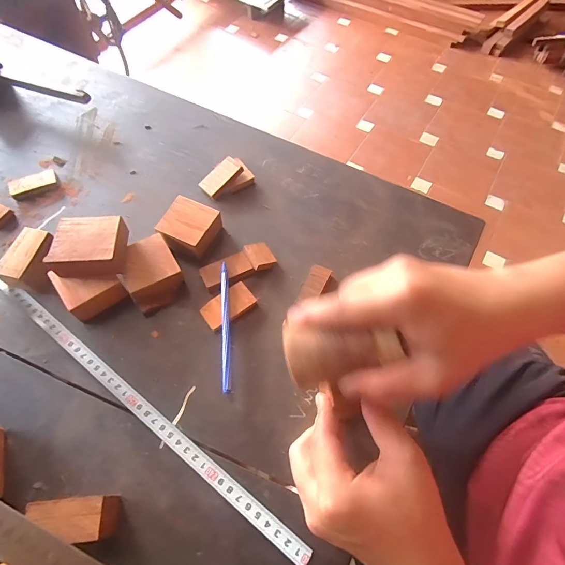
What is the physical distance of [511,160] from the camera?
1750 mm

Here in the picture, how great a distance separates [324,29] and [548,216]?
168.6 centimetres

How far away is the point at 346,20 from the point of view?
2.28 meters

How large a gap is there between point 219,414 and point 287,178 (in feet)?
1.00

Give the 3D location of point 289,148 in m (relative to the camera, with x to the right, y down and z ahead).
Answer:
(0.010, -0.188, 0.517)

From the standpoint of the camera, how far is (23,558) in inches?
9.77

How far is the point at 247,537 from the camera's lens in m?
0.30

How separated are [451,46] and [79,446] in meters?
2.69

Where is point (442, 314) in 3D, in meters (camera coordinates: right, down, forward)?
(0.097, 0.020, 0.223)

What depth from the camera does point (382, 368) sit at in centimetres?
23.9

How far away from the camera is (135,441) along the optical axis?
32.6 centimetres

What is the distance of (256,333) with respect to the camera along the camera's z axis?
376 mm

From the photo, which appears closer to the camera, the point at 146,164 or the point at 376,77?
the point at 146,164

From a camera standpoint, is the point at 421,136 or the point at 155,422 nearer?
the point at 155,422

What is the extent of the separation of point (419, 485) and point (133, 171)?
47.0 cm

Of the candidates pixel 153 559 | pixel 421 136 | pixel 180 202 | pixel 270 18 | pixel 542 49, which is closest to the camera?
pixel 153 559

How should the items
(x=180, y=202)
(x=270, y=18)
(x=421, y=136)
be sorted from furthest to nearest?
1. (x=270, y=18)
2. (x=421, y=136)
3. (x=180, y=202)

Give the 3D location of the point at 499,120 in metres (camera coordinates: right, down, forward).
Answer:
(1.100, -0.821, 1.872)

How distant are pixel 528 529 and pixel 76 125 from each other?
2.326 ft

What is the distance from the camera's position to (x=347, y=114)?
1875 millimetres

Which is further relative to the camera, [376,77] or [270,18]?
[270,18]

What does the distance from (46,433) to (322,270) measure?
30.4cm

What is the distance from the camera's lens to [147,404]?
34.2 centimetres
